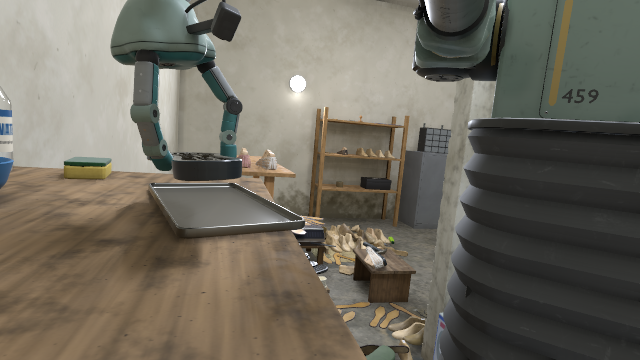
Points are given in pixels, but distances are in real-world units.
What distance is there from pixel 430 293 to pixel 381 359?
36.4 centimetres

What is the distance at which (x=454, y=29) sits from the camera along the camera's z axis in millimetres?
380

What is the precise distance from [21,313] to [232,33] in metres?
0.246

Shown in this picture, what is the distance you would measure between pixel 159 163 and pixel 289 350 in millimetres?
227

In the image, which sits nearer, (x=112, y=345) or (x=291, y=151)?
(x=112, y=345)

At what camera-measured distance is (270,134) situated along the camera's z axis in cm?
392.7

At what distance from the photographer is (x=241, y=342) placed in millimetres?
189

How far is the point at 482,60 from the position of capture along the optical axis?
0.488 metres

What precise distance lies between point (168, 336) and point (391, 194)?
434.5 cm

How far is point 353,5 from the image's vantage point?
3947 millimetres

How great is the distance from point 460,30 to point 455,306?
1.092 ft

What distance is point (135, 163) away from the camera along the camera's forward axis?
2071 mm

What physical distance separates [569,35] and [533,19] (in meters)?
0.046

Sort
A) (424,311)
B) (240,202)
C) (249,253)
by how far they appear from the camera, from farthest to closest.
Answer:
(424,311) > (240,202) > (249,253)

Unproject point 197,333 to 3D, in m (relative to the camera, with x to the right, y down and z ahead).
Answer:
(-0.069, 0.086, 0.194)

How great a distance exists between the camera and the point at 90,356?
0.168 m

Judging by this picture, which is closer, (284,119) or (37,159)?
(37,159)

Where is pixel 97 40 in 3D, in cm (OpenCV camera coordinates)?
(-91.0, -57.0, 140.8)

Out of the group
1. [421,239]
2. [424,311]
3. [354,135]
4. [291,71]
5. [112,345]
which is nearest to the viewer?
[112,345]

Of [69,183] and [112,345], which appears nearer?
[112,345]

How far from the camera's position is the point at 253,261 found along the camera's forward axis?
0.306 m

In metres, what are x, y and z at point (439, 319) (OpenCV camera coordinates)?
(0.509, 0.594, 1.466)

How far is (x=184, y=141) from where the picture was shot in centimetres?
371.1
